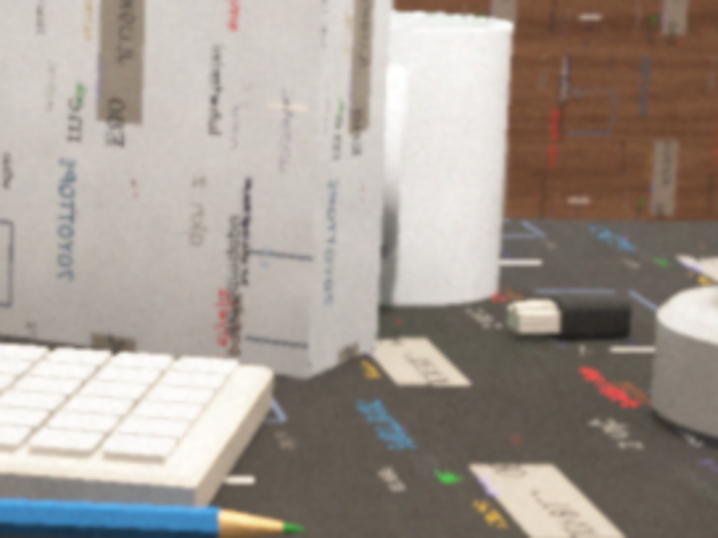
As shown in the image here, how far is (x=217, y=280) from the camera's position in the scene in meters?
0.767

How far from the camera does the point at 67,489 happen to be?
1.936ft

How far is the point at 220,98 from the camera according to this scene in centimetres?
75.8

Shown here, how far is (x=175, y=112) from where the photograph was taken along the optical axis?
0.765m

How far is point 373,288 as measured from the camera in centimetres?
80.2
